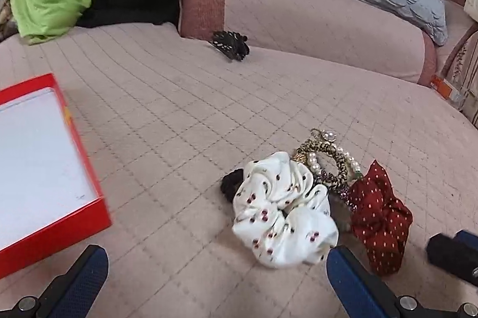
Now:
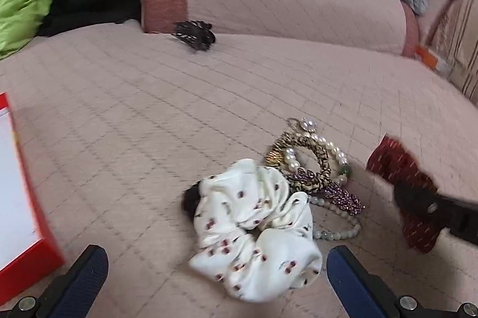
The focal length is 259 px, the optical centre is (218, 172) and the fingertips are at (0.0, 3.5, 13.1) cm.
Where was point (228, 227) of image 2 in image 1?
[265, 203]
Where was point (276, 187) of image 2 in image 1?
[303, 177]
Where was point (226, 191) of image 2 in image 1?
[266, 173]
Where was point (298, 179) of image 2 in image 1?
[319, 177]
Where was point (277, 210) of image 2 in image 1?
[303, 196]
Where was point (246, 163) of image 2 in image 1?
[282, 155]
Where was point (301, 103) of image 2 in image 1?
[323, 117]
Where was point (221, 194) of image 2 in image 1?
[262, 175]
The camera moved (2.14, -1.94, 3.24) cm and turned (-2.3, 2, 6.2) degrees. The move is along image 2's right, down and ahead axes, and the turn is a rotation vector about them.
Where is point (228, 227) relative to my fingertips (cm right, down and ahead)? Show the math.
Match in image 1: (265, 203)
Lens distortion: small
With the camera's turn undone = (265, 203) rotated by (2.3, -2, -6.2) degrees = (258, 188)
Parallax in y = 188 − 227 = -39 px
Pixels from centre = 188 − 172 = 16 px
Depth = (focal length × move down − pixels from centre × move ahead) ÷ parallax = (259 × (-1.94) − 16 × 3.24) ÷ (-39) = (-502.46 − 51.84) ÷ (-39) = -554.3 ÷ (-39) = 14.2 cm
Right of the camera = (x − centre x) × depth ÷ focal length = (228 − 218) × 14.2 ÷ 259 = 0.5 cm
Down from the camera = (y − centre y) × depth ÷ focal length = (227 − 172) × 14.2 ÷ 259 = 3.0 cm
Offset = (right, down, depth) − fingertips = (0.5, 3.0, 14.2) − (0.0, 3.5, 13.1) = (0.5, -0.5, 1.1) cm
Would the fingertips close on that exact spot? maybe
